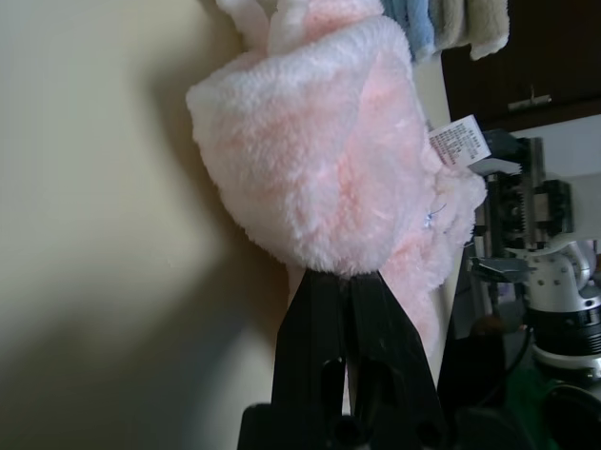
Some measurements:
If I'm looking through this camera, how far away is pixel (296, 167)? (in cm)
9.5 centimeters.

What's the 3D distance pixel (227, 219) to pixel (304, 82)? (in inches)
2.4 inches.

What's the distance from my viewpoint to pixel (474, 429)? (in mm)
60 millimeters.

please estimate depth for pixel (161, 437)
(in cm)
10.2 centimeters.

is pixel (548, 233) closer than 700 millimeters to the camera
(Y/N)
Y.

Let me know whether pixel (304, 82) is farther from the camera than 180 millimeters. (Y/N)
N.

